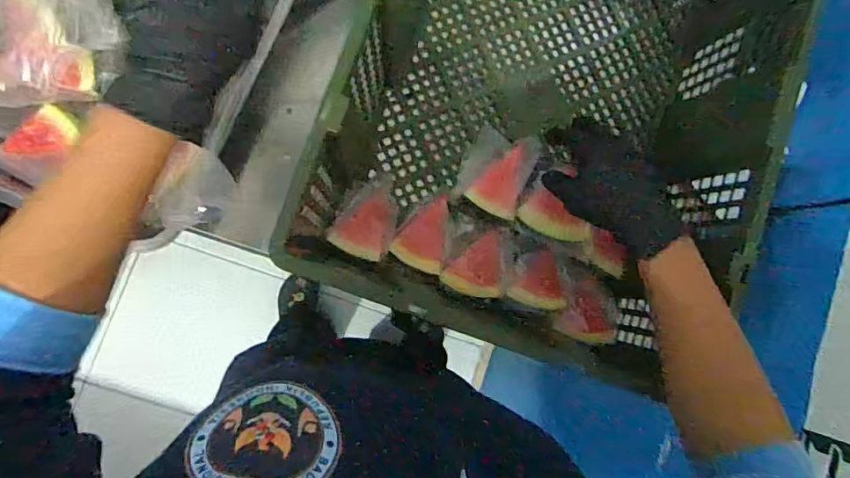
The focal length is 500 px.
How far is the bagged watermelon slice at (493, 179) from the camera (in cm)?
54.7
